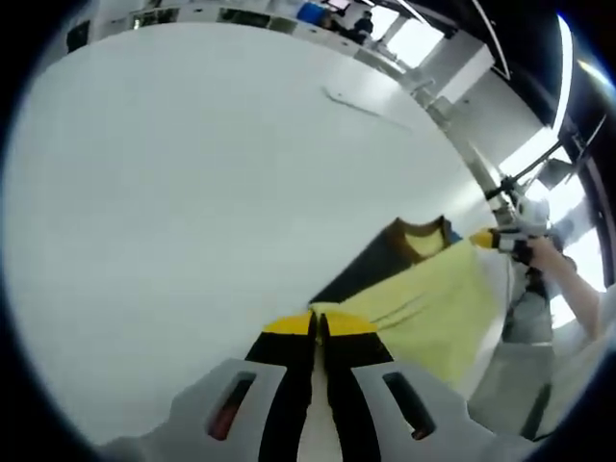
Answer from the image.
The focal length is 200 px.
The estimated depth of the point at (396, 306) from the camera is 6 inches.
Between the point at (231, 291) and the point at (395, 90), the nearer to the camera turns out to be the point at (231, 291).
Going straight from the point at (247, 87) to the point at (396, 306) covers 13 inches.
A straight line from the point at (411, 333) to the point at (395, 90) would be 36 inches long.
